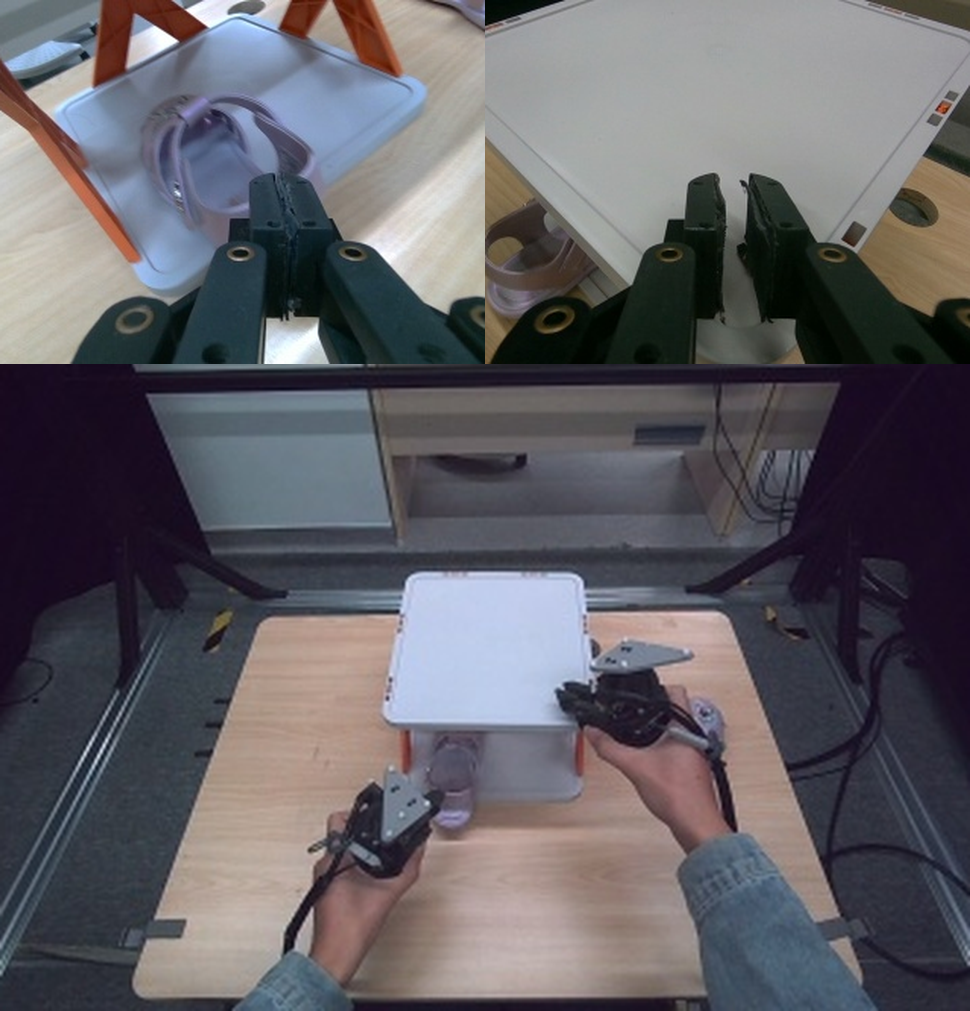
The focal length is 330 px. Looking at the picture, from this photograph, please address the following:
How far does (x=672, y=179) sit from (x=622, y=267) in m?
0.04

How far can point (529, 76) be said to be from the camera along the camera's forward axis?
0.17 metres

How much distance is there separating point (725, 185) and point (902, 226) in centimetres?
28.0

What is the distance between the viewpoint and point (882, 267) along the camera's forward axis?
0.30 meters

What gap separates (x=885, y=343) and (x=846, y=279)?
1.5 centimetres

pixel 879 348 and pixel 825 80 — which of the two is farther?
pixel 825 80

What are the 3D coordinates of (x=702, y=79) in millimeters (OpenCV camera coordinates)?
(-13, -54, 173)

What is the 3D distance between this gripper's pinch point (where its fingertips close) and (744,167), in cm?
1.5

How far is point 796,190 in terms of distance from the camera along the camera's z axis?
0.357 feet

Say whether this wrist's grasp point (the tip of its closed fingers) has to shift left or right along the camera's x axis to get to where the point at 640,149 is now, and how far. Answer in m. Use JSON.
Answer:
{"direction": "left", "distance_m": 0.034}

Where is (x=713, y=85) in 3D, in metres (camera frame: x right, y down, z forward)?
(-0.008, -0.050, 0.171)

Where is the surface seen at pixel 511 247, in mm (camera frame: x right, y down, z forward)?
(-194, 59, 281)

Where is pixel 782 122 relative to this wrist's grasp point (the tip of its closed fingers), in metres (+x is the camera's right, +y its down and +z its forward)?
(0.024, -0.033, 0.036)

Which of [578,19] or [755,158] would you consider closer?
[755,158]

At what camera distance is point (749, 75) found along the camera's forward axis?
178mm

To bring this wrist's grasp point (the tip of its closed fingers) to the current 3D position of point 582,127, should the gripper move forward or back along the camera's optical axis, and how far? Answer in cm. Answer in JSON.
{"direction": "forward", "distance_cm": 2.3}

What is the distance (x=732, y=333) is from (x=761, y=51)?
163 millimetres

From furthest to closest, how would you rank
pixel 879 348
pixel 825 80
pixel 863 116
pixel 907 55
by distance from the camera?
pixel 907 55 > pixel 825 80 > pixel 863 116 > pixel 879 348

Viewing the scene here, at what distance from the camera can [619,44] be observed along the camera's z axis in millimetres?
192

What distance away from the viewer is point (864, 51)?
202mm

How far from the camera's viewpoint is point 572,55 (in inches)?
7.14

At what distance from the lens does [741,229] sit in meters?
0.10

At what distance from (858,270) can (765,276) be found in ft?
0.07

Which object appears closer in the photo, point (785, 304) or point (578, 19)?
point (785, 304)

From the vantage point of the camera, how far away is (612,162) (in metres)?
0.12

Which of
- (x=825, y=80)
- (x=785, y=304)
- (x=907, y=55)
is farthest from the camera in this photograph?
(x=907, y=55)

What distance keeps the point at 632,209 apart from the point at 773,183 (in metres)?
0.04
